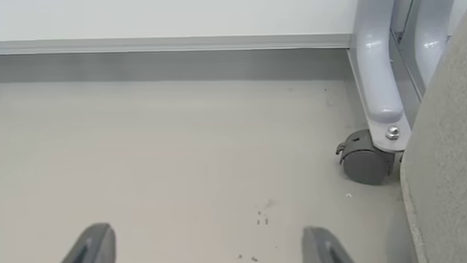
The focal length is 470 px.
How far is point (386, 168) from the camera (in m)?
0.503
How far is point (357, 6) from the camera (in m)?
0.573
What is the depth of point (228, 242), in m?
0.491
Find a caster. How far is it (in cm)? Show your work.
Position in the image: (366, 161)
Opposite edges: (343, 142), (386, 177)
Apparent span = √((386 - 343)² + (177 - 142)²) = 55 px
Real span ≈ 6.0 cm
Depth = focal length × real span / apparent span = 470 × 6.0 / 55 = 51.3 cm
